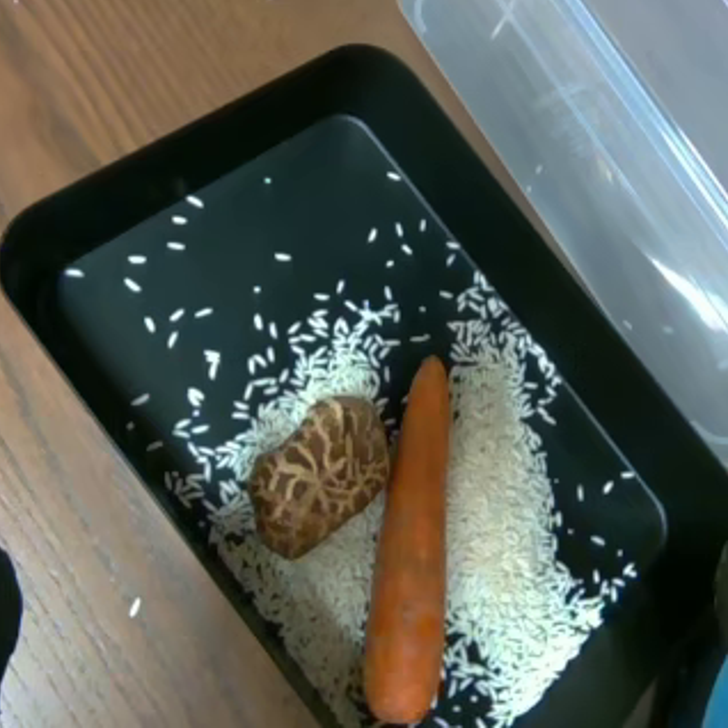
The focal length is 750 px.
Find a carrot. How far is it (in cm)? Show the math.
Position in the image: (408, 580)
Endpoints: (379, 538), (445, 541)
Size in pixels = sqrt((445 - 379)^2 + (541 - 538)^2) = 66 px
Real size ≈ 2.5 cm
Distance from the camera = focal length * real size / size in pixels = 750 * 2.5 / 66 = 28.4 cm
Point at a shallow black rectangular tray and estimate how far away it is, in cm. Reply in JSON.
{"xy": [282, 159], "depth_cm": 33.3}
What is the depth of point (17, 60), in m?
0.31
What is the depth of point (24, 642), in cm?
25.4
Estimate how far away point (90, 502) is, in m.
0.27
